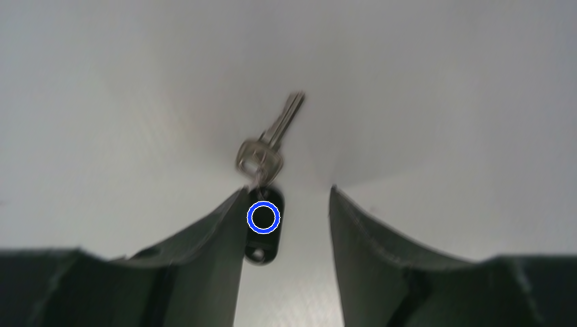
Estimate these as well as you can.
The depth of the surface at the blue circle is 16.6 centimetres.
